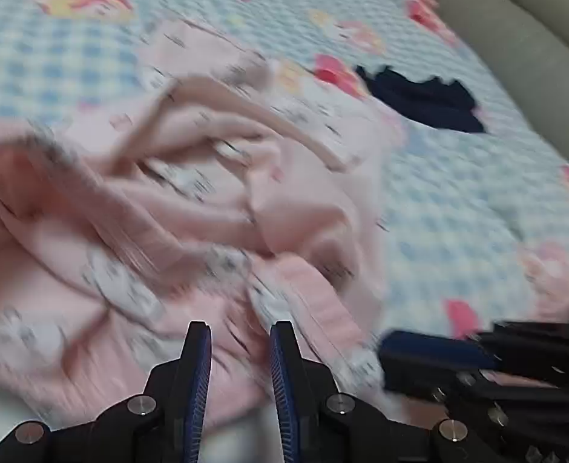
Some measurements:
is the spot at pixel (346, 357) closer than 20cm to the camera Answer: Yes.
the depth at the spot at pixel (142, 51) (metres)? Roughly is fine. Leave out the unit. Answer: 0.27
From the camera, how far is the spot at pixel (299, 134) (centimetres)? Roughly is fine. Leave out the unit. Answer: 23
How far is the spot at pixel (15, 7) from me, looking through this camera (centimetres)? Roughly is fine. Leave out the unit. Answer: 24
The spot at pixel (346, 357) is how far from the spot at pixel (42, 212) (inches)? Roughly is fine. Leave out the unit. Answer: 5
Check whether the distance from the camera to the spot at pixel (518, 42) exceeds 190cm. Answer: No.
